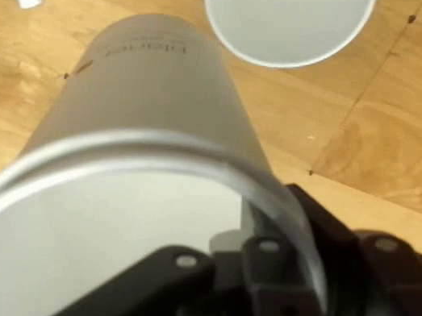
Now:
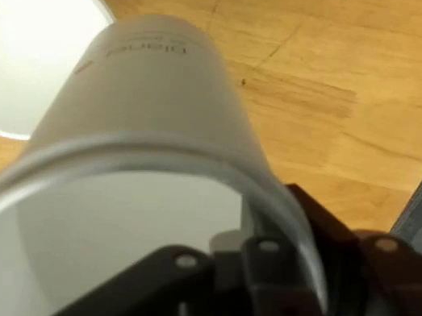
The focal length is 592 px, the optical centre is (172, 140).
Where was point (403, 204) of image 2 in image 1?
out of view
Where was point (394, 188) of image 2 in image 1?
out of view
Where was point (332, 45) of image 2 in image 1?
out of view
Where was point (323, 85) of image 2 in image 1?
out of view
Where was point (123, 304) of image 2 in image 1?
on the gripper
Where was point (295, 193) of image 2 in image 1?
on the gripper
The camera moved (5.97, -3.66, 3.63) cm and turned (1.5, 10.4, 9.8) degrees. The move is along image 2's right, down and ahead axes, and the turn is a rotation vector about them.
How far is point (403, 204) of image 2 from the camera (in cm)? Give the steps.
Same point in image 1: out of view, so can't triangulate
Depth ≈ 52.7 cm
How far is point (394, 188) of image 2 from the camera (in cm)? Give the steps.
Same point in image 1: out of view, so can't triangulate
Depth ≈ 51.4 cm
